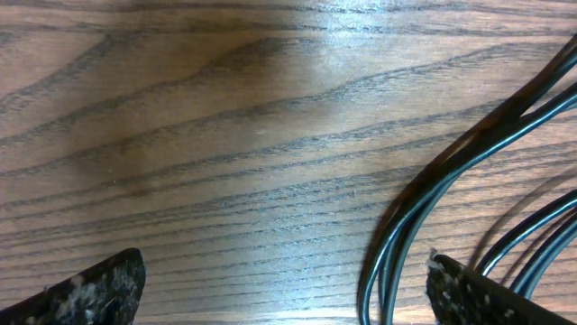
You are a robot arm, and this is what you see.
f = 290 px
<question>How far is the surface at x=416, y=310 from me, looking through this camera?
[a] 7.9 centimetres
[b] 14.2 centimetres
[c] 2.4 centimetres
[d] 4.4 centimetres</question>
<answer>b</answer>
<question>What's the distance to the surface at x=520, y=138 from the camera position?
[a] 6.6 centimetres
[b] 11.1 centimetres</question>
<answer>b</answer>
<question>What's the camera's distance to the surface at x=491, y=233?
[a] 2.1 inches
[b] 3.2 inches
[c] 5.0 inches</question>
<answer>c</answer>
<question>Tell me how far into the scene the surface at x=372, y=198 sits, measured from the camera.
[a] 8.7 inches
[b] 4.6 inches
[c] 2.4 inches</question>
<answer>b</answer>
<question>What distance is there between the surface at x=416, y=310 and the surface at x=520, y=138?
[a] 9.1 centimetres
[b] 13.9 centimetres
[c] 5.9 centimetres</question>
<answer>a</answer>
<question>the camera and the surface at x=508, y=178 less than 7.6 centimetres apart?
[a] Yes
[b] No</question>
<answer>b</answer>
